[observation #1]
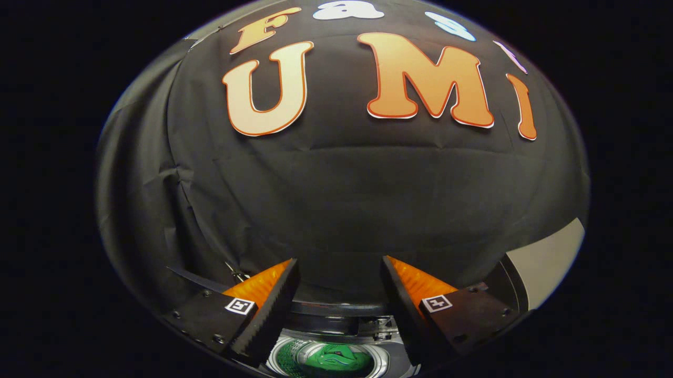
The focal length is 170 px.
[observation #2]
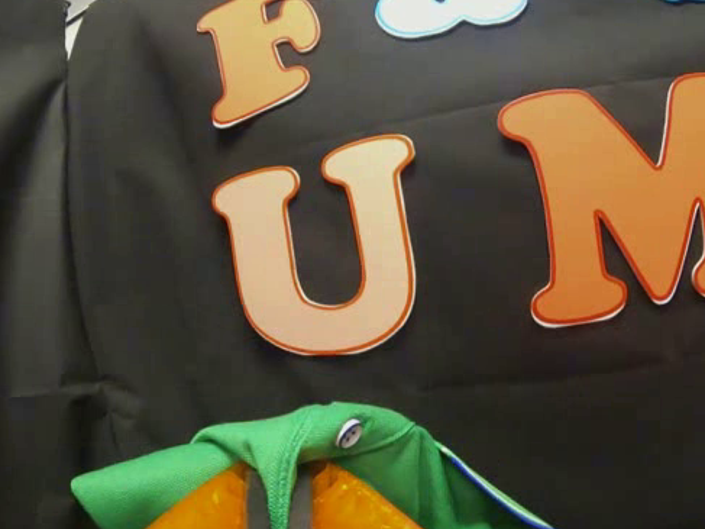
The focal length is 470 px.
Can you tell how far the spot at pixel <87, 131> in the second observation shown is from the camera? 33.5 inches
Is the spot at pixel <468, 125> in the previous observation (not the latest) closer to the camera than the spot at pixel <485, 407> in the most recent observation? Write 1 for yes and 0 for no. 1
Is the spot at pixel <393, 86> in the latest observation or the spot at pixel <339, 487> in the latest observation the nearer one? the spot at pixel <339, 487> in the latest observation
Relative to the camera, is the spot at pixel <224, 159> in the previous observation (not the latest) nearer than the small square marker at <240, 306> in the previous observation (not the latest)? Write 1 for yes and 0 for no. 0
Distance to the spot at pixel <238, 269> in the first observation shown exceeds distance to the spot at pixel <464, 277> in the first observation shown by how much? 6.7 inches
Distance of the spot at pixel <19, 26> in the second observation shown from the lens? 30.2 inches
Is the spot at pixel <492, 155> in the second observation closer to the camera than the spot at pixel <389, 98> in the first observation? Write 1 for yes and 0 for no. 0
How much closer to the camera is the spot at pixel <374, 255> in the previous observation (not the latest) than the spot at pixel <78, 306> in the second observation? 9.3 inches
